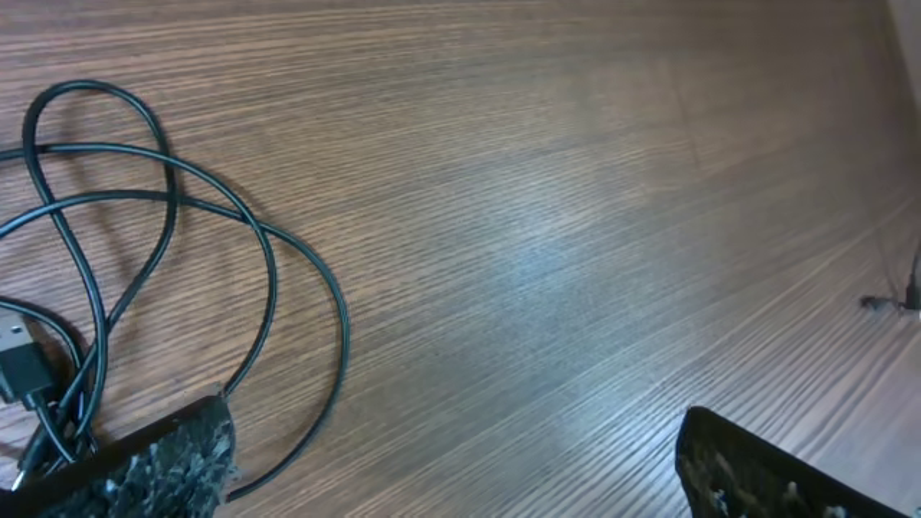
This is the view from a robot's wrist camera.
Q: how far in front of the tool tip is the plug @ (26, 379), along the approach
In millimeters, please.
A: 53
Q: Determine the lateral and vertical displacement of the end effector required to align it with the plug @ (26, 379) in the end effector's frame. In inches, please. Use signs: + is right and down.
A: -5.8, 1.3
